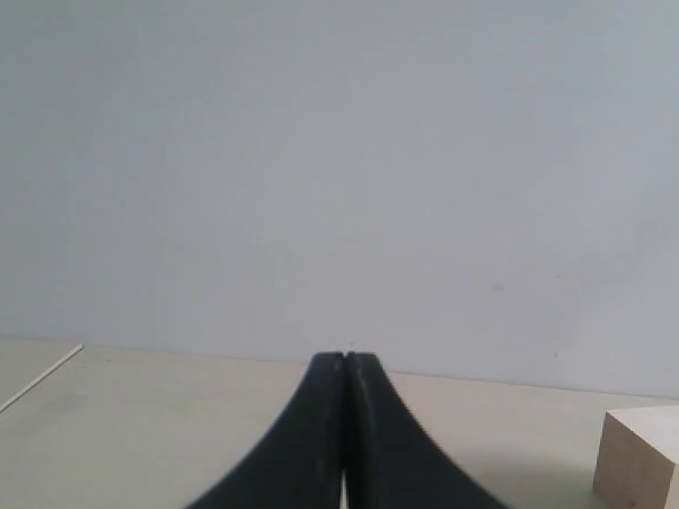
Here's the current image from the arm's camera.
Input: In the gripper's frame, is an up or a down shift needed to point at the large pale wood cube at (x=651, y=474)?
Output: In the gripper's own frame, the vertical direction toward the large pale wood cube at (x=651, y=474) is down.
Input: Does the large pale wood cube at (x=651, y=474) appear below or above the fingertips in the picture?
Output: In the picture, the large pale wood cube at (x=651, y=474) is below the fingertips.
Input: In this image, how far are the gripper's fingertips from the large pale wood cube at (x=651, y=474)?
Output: Around 42.4 centimeters to the large pale wood cube at (x=651, y=474).
